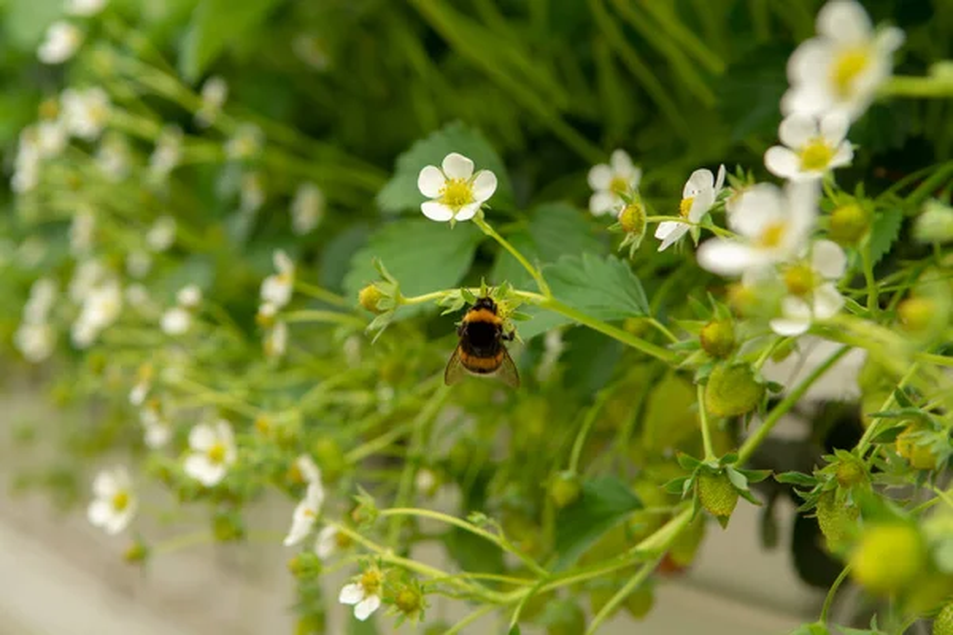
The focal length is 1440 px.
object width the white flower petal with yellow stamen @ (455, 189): 2 cm
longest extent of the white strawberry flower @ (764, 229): 3 cm
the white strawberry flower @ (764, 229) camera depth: 29 cm
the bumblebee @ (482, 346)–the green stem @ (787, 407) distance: 8 cm
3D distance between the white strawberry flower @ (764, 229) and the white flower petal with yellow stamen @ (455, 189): 10 cm
